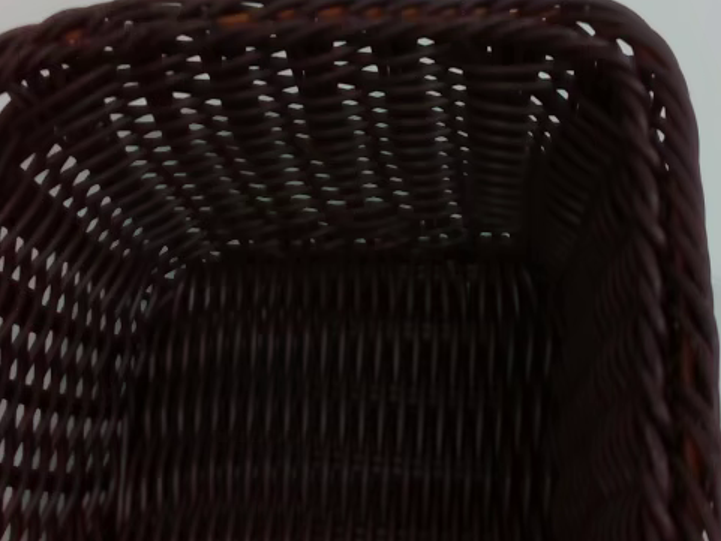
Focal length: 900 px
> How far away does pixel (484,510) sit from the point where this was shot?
Its depth is about 32.9 cm.
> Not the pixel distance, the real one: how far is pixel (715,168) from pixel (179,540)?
The distance is about 25.8 cm.
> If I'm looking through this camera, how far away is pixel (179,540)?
I'd say 34.5 cm.
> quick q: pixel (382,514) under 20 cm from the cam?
No.
